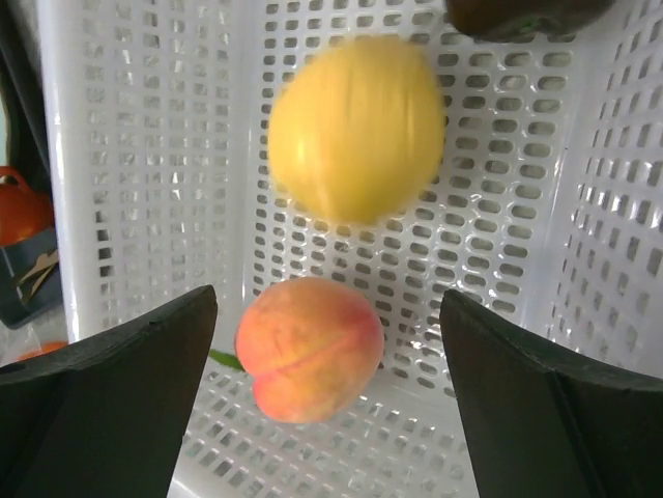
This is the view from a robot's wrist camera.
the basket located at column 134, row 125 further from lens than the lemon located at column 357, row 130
Yes.
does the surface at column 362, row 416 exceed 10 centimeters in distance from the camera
Yes.
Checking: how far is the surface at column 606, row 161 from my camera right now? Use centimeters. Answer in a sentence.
The surface at column 606, row 161 has a depth from the camera of 14 centimeters.
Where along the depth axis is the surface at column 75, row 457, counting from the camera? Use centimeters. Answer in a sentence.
Looking through the camera, the surface at column 75, row 457 is about 7 centimeters away.
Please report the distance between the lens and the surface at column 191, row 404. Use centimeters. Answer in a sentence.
Seen from the camera, the surface at column 191, row 404 lies at a depth of 13 centimeters.
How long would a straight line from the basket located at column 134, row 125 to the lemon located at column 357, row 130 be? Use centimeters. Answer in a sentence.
In the real scene, the basket located at column 134, row 125 and the lemon located at column 357, row 130 are separated by 14 centimeters, point to point.
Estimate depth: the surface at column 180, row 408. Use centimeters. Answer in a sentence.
In camera coordinates, the surface at column 180, row 408 has a depth of 12 centimeters.
